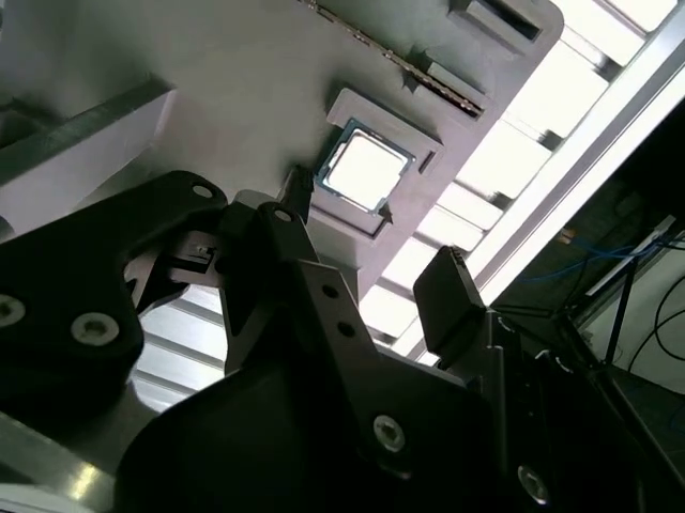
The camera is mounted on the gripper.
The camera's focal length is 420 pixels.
Compute the depth of the spot at (542, 270) in camera coordinates. Its depth is about 1275 mm.
Compute the depth of the spot at (208, 196) in camera coordinates. Its depth is about 108 mm.
Compute the depth of the spot at (143, 32) in camera coordinates. Its depth is about 187 mm.
Compute the depth of the spot at (58, 483) in camera coordinates. Its depth is about 52 mm.
Compute the depth of the spot at (250, 144) in camera coordinates. Its depth is about 214 mm.
Compute the depth of the spot at (568, 312) in camera coordinates. Its depth is about 1215 mm.
